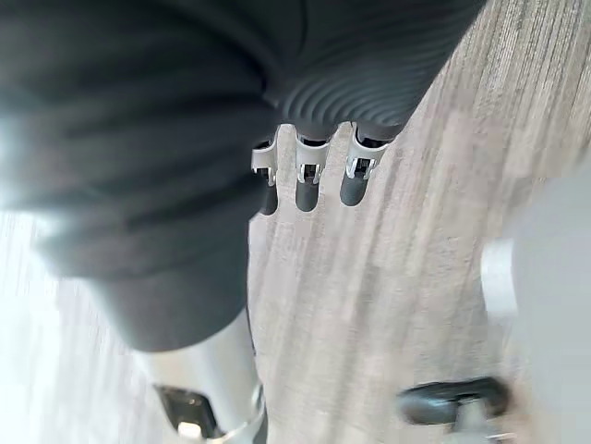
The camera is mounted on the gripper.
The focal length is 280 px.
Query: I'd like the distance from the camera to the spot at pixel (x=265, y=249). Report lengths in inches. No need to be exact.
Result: 26 inches.
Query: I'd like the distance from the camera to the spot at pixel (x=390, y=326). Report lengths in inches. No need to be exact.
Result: 22 inches.
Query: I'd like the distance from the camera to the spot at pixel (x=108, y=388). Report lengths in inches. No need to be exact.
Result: 36 inches.
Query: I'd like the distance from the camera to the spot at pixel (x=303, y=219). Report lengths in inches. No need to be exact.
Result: 25 inches.
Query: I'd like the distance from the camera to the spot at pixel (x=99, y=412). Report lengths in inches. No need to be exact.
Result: 37 inches.
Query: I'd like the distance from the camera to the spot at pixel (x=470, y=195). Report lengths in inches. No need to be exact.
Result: 20 inches.
